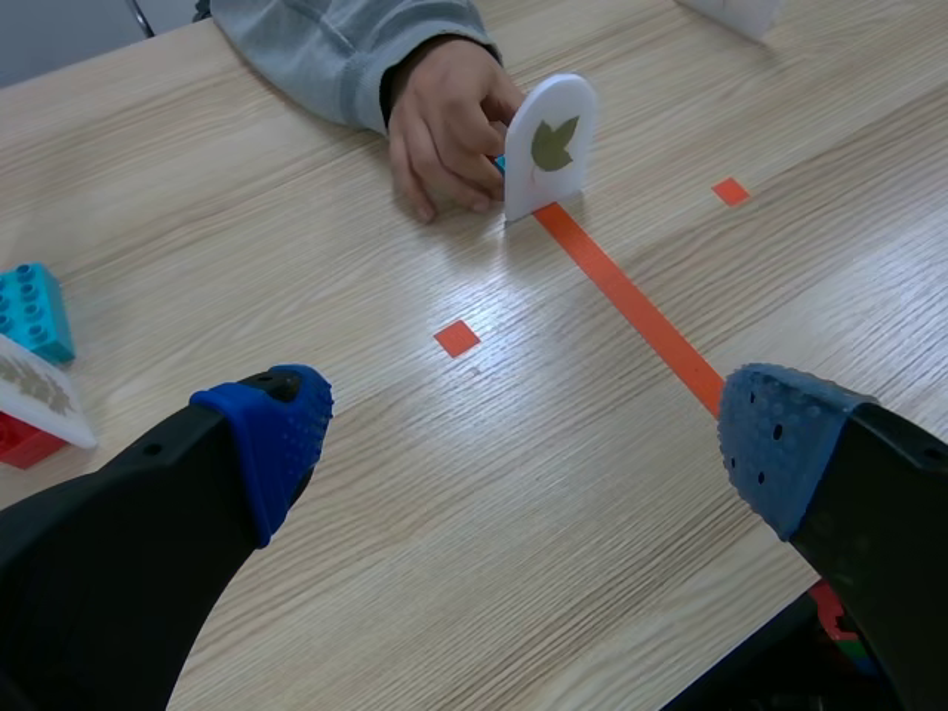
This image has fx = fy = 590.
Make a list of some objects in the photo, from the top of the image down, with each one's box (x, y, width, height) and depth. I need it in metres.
- orange tape square: [712, 178, 38, 28], 0.391 m
- orange tape strip: [535, 203, 188, 215], 0.338 m
- blue toy brick: [0, 262, 74, 102], 0.323 m
- orange tape square: [434, 320, 46, 38], 0.341 m
- red toy brick: [0, 412, 67, 58], 0.293 m

